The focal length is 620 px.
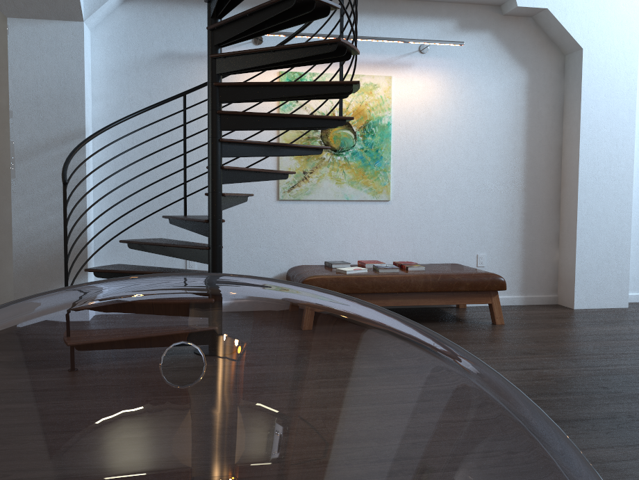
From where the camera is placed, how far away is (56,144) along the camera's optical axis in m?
5.17

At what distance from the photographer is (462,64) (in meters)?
6.07

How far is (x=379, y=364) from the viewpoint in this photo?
53 centimetres

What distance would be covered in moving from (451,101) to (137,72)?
3001mm

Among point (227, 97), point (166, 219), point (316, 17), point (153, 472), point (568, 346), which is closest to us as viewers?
point (153, 472)

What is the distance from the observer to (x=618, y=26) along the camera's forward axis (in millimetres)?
6016

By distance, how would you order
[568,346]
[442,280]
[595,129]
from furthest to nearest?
[595,129] → [442,280] → [568,346]

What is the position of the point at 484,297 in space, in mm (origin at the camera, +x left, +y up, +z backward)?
(-1429, -496, -5349)

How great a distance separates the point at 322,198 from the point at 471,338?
1.97 metres

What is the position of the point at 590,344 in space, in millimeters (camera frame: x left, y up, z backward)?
(-2047, -784, -4667)

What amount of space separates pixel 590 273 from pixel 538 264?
1.63 feet

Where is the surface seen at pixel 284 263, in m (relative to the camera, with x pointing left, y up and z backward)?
(0.34, -0.22, -5.89)

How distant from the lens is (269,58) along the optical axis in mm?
3979

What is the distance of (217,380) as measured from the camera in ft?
1.79

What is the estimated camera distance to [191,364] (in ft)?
13.1

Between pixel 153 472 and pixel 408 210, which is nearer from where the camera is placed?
pixel 153 472

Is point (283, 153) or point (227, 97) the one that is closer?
point (227, 97)

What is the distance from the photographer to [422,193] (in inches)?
240

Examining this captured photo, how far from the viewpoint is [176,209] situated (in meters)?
5.68

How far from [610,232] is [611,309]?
0.77m

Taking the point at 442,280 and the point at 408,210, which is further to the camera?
the point at 408,210

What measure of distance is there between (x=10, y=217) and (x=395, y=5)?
4.06m

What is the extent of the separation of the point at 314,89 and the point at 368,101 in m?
1.87
